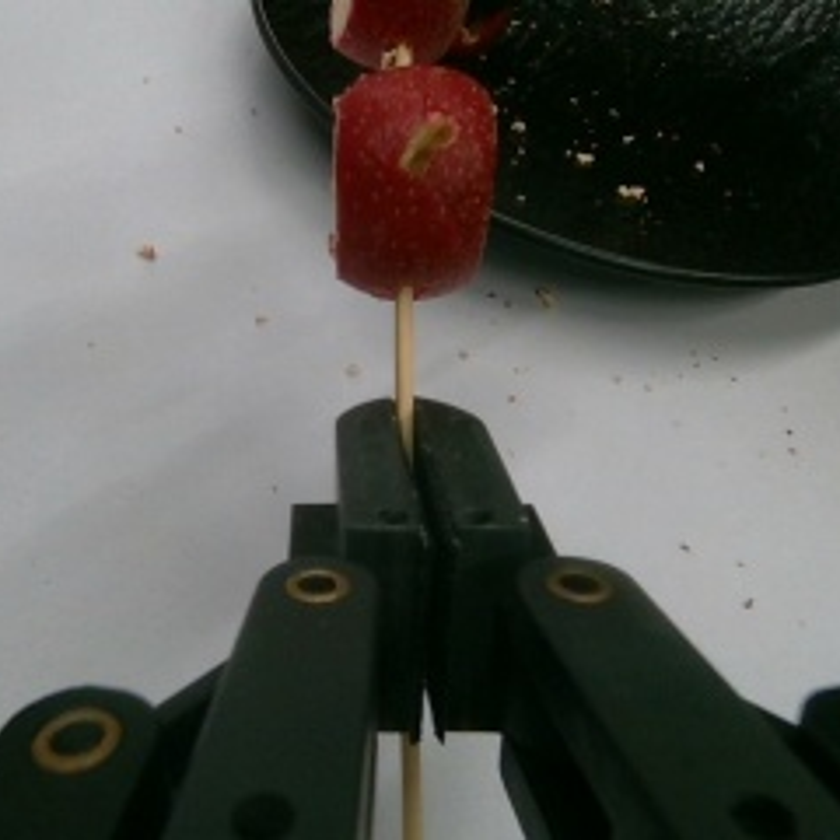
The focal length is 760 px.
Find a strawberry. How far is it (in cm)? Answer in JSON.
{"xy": [414, 113], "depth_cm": 8.2}
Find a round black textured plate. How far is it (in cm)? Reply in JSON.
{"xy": [726, 148], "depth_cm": 22.2}
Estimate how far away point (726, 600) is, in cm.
15.0
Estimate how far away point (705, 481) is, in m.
0.17
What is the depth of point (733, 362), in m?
0.19
